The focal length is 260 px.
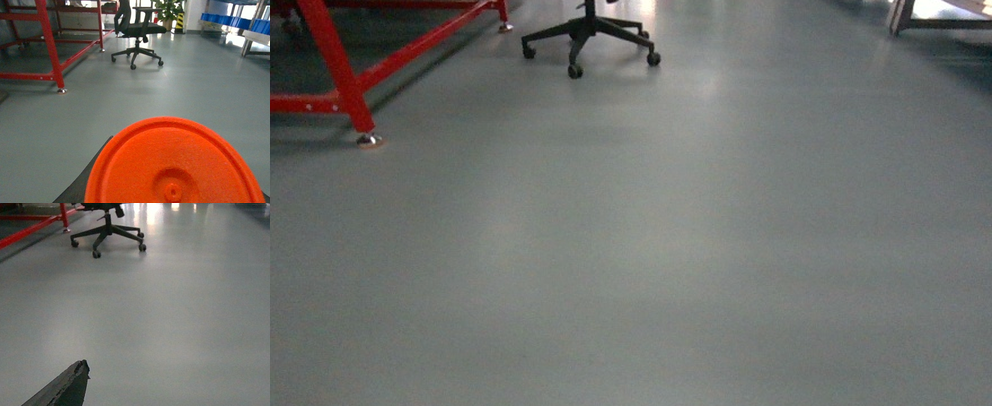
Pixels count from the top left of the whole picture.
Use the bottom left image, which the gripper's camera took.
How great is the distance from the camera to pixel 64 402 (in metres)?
0.086

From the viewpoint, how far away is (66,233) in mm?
2680

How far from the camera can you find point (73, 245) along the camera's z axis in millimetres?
2236

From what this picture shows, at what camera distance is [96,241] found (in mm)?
2031

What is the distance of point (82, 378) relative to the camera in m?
0.100

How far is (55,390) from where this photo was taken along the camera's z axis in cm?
8.4

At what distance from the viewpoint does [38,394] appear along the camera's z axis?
0.084 metres

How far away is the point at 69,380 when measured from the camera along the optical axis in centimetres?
9.0

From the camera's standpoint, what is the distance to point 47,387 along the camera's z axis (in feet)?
0.286
